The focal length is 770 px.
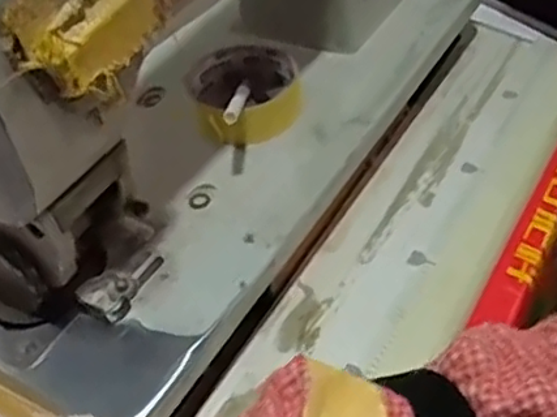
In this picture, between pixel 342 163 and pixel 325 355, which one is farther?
pixel 342 163

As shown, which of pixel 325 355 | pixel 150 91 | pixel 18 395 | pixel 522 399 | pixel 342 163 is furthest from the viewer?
pixel 150 91

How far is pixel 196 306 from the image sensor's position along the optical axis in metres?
0.441

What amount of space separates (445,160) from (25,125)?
336 mm

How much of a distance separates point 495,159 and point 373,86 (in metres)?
0.107

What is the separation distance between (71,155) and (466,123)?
1.115 ft

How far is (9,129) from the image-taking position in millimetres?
343

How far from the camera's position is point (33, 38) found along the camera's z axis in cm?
33.8

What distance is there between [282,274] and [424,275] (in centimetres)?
9.6

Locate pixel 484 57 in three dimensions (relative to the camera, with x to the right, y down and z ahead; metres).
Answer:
(0.186, -0.136, 0.684)

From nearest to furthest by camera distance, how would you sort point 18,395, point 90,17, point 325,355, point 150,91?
point 90,17
point 18,395
point 325,355
point 150,91

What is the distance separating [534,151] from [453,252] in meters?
0.117

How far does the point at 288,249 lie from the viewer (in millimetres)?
479

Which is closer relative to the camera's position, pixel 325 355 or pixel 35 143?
pixel 35 143

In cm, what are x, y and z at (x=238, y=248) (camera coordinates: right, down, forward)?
(-2.5, 2.4, 47.0)

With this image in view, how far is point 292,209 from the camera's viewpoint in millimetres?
496

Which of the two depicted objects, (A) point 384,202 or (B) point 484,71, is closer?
(A) point 384,202

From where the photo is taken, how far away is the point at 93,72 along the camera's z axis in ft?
1.170

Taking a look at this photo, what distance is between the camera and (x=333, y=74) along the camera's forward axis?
579mm

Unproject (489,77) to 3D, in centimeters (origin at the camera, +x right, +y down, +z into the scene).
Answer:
(18.3, -11.4, 65.6)

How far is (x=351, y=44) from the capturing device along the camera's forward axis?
59.3 cm

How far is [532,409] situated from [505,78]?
46.8 cm

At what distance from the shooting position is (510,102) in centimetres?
63.6
